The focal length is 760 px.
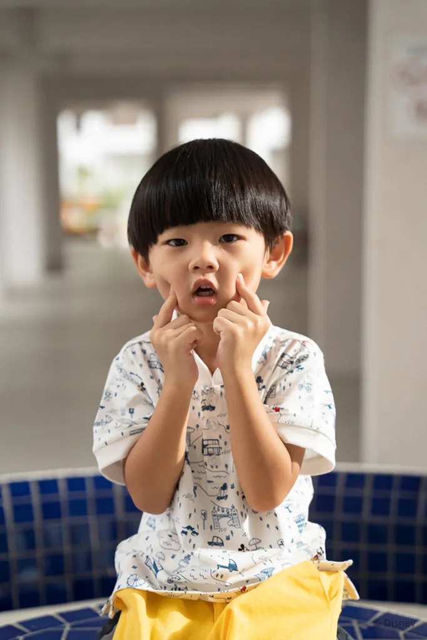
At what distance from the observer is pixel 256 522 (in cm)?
106

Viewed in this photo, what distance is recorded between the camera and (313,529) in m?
1.14

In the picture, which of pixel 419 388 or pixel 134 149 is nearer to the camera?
pixel 419 388

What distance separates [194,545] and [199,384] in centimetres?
22

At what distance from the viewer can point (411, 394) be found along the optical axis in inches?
121

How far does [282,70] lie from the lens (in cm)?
1051

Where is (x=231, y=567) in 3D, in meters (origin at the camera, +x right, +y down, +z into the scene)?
(0.02, 0.33, 1.01)

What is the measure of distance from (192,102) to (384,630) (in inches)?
560

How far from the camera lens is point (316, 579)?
1011mm

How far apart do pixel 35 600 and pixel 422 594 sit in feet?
2.61

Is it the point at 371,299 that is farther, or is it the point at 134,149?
the point at 134,149

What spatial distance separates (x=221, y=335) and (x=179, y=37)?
7.73 m

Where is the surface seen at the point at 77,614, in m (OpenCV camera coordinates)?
(-0.24, 0.53, 1.35)

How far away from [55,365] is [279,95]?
979 centimetres

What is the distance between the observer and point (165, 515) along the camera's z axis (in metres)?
1.11

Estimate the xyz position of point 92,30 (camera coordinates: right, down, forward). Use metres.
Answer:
(-1.28, -3.05, 8.00)

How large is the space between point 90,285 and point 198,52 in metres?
4.03

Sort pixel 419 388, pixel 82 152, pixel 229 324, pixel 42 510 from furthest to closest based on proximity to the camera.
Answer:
pixel 82 152
pixel 419 388
pixel 42 510
pixel 229 324

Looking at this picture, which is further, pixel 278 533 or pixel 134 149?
pixel 134 149

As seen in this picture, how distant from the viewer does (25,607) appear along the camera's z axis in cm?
156

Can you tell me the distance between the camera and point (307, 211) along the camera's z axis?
35.6 ft

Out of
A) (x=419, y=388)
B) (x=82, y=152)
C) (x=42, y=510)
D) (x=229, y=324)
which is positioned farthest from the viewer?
(x=82, y=152)

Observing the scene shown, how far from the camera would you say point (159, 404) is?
97 centimetres
